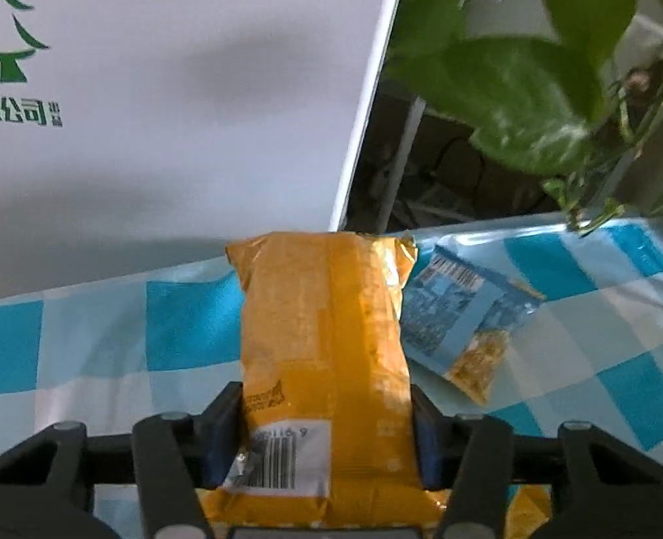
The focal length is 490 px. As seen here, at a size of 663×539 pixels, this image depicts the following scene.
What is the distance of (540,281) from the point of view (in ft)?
0.95

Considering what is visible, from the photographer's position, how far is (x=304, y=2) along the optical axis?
0.560 feet

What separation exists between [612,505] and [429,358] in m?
0.16

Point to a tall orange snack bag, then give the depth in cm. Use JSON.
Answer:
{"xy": [324, 362], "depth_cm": 12.7}

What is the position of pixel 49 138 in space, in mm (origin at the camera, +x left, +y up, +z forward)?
(156, 74, 234)

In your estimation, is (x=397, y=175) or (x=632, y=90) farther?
(x=397, y=175)

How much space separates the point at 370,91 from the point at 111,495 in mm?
195

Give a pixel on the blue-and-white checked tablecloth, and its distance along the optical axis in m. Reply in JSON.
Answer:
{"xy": [627, 362], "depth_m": 0.254}

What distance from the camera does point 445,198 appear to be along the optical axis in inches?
27.75

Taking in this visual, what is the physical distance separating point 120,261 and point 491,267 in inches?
9.27

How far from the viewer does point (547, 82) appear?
0.462 feet

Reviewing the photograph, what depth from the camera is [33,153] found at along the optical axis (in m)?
0.24

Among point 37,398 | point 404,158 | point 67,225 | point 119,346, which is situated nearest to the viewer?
point 37,398

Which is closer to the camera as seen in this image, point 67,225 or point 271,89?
point 271,89

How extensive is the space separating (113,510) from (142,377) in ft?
0.20

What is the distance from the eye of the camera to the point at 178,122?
219mm

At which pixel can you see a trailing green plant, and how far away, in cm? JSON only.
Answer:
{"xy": [561, 66], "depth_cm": 13.7}

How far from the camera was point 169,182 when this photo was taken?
248 millimetres

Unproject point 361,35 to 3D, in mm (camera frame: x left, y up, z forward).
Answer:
(-12, 92, 179)

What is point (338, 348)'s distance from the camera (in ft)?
0.43
